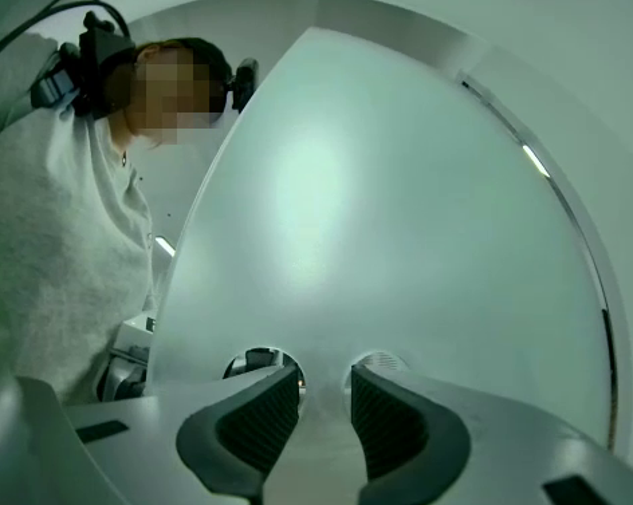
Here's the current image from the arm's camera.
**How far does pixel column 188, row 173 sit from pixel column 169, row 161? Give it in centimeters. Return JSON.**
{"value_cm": 35.9}

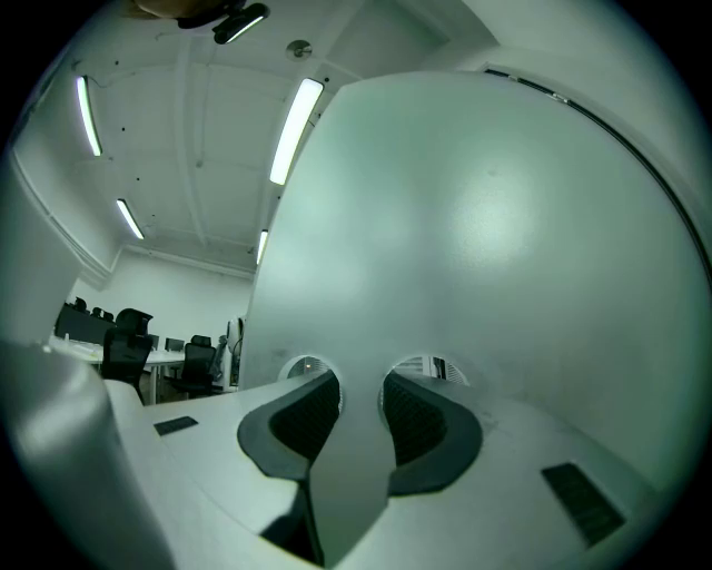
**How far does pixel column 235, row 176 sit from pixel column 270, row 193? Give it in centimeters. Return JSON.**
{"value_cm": 66.5}

